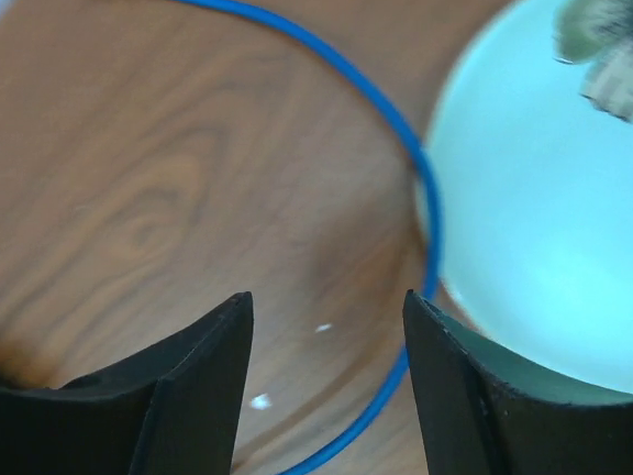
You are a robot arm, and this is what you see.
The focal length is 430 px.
(1) Please report the distance between the lens and the pale green plate at <542, 222>.
[a] 286 millimeters [b] 202 millimeters
Solution: [b]
(2) Based on this photo, what's the distance between the surface at <33, 143> and the surface at <324, 229>?
[a] 177 millimeters [b] 274 millimeters [c] 114 millimeters
Solution: [a]
(3) What's the camera's distance to the surface at <324, 229>?
[a] 112 millimeters [b] 229 millimeters [c] 54 millimeters
Solution: [b]
(4) I'd like to know the distance between the pale green plate at <542, 222> and the surface at <517, 173>.
[a] 27 millimeters [b] 13 millimeters
Solution: [a]
(5) Does the surface at <33, 143> lie farther from the camera than the surface at <443, 54>?
[a] No [b] Yes
Solution: [b]
(6) between the surface at <314, 470> and the surface at <517, 173> which is further from camera
[a] the surface at <517, 173> [b] the surface at <314, 470>
Solution: [b]
